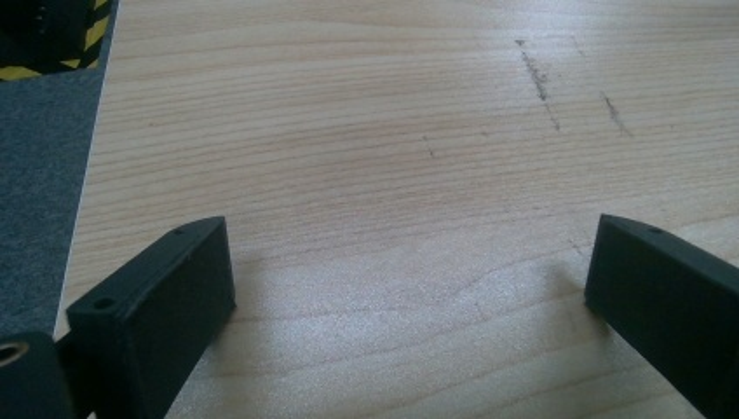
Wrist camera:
Query: Depth reading at the point at [27, 173]?
Result: 83.1cm
Query: Quick check: how far is the point at [570, 74] from the point at [473, 81]?
Result: 3.5cm
Query: quick q: the point at [232, 86] under 20cm from the cam?
Result: yep
Query: Depth reading at the point at [654, 112]?
Result: 12.5cm
Query: What depth would a depth sensor at the camera report for the point at [570, 74]?
Result: 13.3cm
